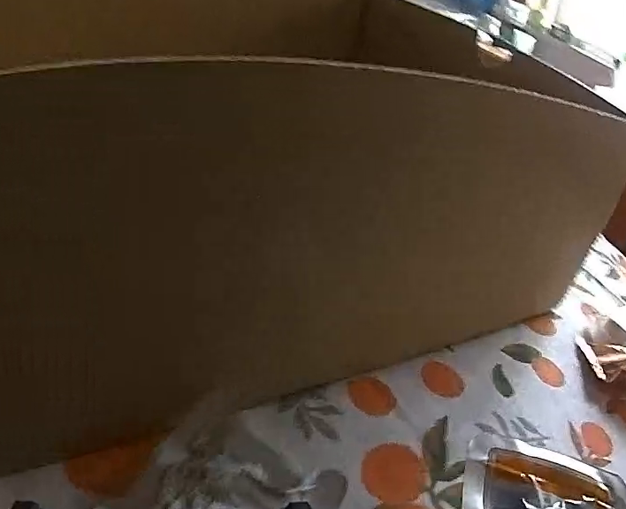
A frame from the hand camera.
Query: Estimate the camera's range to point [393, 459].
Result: I'd estimate 7.2 in.
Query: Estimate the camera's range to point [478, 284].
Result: I'd estimate 8.6 in.
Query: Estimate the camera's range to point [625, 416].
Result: I'd estimate 9.7 in.
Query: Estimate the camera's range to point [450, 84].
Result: I'd estimate 5.3 in.
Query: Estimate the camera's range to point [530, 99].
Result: I'd estimate 6.3 in.
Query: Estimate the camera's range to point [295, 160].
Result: I'd estimate 4.8 in.
